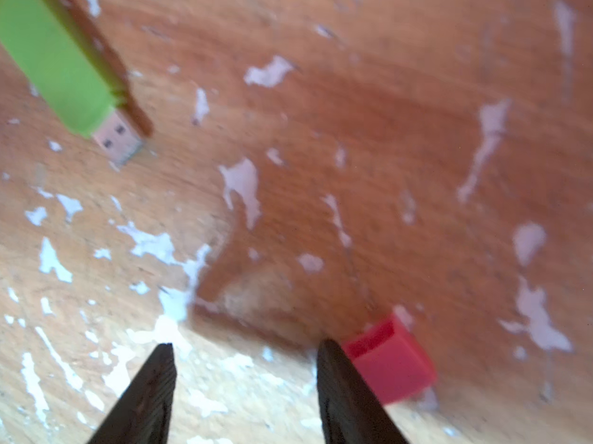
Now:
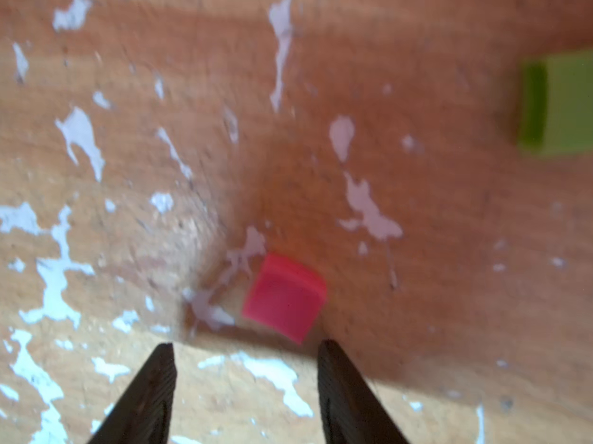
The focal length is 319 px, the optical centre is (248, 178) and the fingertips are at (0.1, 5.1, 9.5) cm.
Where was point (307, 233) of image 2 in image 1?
[460, 325]
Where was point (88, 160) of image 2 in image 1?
[243, 208]
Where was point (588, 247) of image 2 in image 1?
out of view
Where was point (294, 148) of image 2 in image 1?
[471, 241]
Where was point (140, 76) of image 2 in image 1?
[323, 142]
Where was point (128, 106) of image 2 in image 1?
[302, 167]
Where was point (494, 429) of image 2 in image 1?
out of view
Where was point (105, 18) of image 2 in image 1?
[301, 83]
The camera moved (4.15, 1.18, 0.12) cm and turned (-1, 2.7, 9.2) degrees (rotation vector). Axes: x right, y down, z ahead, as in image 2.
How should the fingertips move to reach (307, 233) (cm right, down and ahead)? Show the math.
In image 1: (460, 325)
Lens distortion: small
With the camera's turn undone = (460, 325) rotated by (1, -2.7, -9.2) degrees = (457, 281)
Shift in x = 457 - 307 = 150 px
Pixels from centre = 457 - 248 = 209 px
Depth = (focal length * move right - pixels from centre * move ahead) / shift = (319 * 4.15 - 209 * 0.12) / 150 = (1323.85 - 25.08) / 150 = 1298.77 / 150 = 8.7 cm
Right of the camera = (x - centre x) * depth / focal length = (307 - 248) * 8.7 / 319 = 1.6 cm
Down from the camera = (y - centre y) * depth / focal length = (233 - 178) * 8.7 / 319 = 1.5 cm
From the fingertips = (right, down, depth) - fingertips = (1.6, 1.5, 8.7) - (0.1, 5.1, 9.5) = (1.5, -3.6, -0.8) cm
Would the fingertips close on that exact spot? no
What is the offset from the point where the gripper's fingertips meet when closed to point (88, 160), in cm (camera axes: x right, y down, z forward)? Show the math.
In image 1: (243, 208)
Lens distortion: small
With the camera's turn undone = (243, 208) rotated by (1, -2.7, -9.2) degrees = (232, 204)
Shift in x = 232 - 88 = 144 px
Pixels from centre = 232 - 248 = -16 px
Depth = (focal length * move right - pixels from centre * move ahead) / shift = (319 * 4.15 - (-16) * 0.12) / 144 = (1323.85 - (-1.92)) / 144 = 1325.77 / 144 = 9.2 cm
Right of the camera = (x - centre x) * depth / focal length = (88 - 248) * 9.2 / 319 = -4.6 cm
Down from the camera = (y - centre y) * depth / focal length = (160 - 178) * 9.2 / 319 = -0.5 cm
From the fingertips = (right, down, depth) - fingertips = (-4.6, -0.5, 9.2) - (0.1, 5.1, 9.5) = (-4.7, -5.6, -0.3) cm
Would the fingertips close on that exact spot? no
